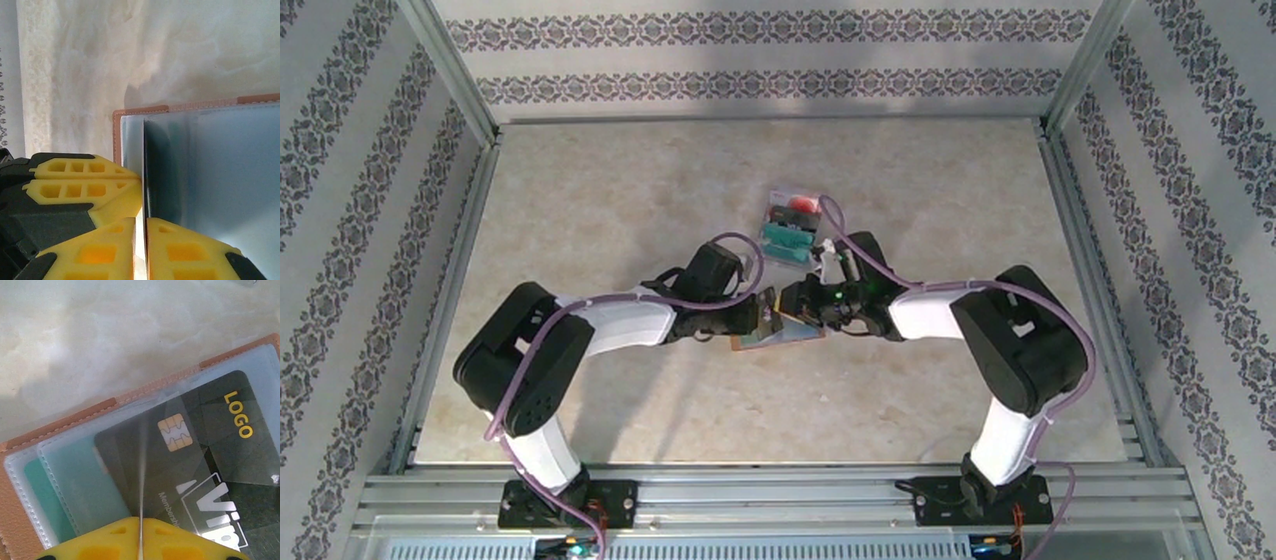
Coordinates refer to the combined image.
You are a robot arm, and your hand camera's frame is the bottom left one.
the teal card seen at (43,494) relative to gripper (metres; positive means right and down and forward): -0.03, -0.02, 0.00
